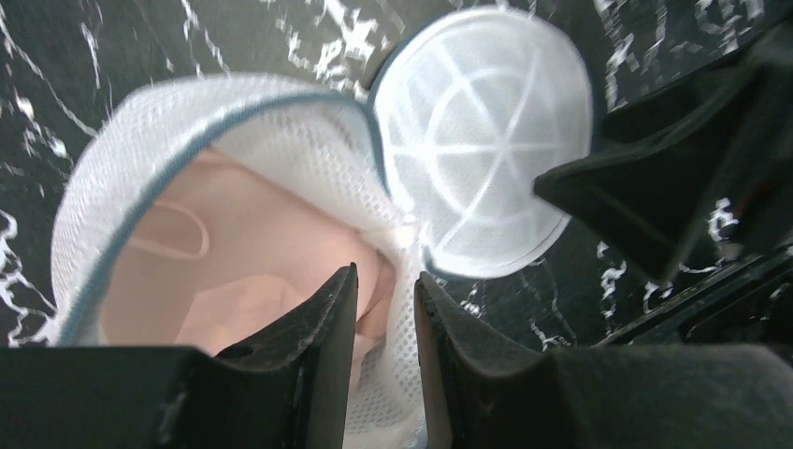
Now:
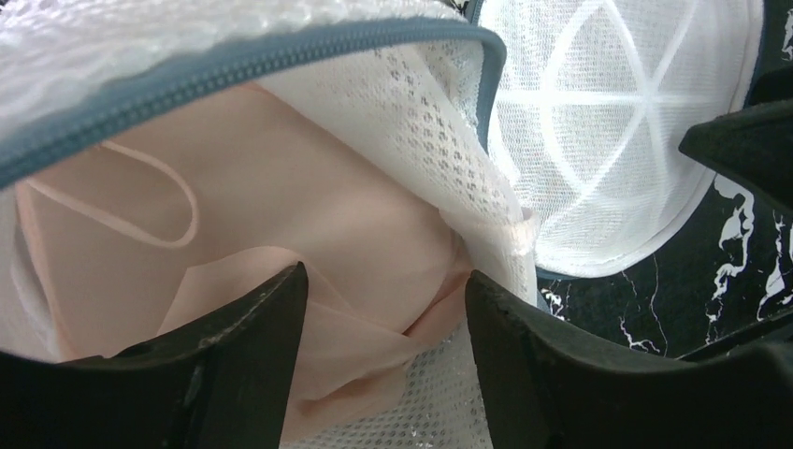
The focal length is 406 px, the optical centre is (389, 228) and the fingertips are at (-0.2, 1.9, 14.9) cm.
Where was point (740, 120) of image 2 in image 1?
[562, 171]
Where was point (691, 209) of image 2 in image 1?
[564, 224]
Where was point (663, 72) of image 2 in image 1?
[512, 129]
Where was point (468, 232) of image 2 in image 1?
[378, 242]
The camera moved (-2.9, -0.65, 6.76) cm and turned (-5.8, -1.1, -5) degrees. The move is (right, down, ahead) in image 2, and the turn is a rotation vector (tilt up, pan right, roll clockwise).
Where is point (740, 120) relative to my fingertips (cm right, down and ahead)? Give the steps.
In image 1: (562, 171)
Lens distortion: small
Without the rotation = (562, 171) rotated by (5.8, 1.1, 5) degrees = (581, 144)
Disparity in x = 581 - 740 = -159 px
Pixels from centre = 581 - 389 = 192 px
Depth = (focal length * move right - pixels from centre * move ahead) / disparity = (406 * (-2.9) - 192 * 6.76) / (-159) = (-1177.4 - 1297.92) / (-159) = -2475.32 / (-159) = 15.6 cm
Right of the camera ~ 13.7 cm
Down from the camera ~ -4.2 cm
Offset = (right, down, depth) - fingertips = (13.7, -4.2, 15.6) - (-0.2, 1.9, 14.9) = (13.9, -6.1, 0.7) cm
Between the fingers? no
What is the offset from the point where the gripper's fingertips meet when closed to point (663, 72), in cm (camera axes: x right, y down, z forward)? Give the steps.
In image 1: (512, 129)
Lens distortion: small
Without the rotation = (512, 129) rotated by (5.8, 1.1, 5) degrees = (535, 95)
Disparity in x = 535 - 663 = -128 px
Pixels from centre = 535 - 389 = 146 px
Depth = (focal length * move right - pixels from centre * move ahead) / disparity = (406 * (-2.9) - 146 * 6.76) / (-128) = (-1177.4 - 986.96) / (-128) = -2164.36 / (-128) = 16.9 cm
Right of the camera ~ 11.6 cm
Down from the camera ~ -6.6 cm
Offset = (right, down, depth) - fingertips = (11.6, -6.6, 16.9) - (-0.2, 1.9, 14.9) = (11.8, -8.5, 2.0) cm
Between the fingers? no
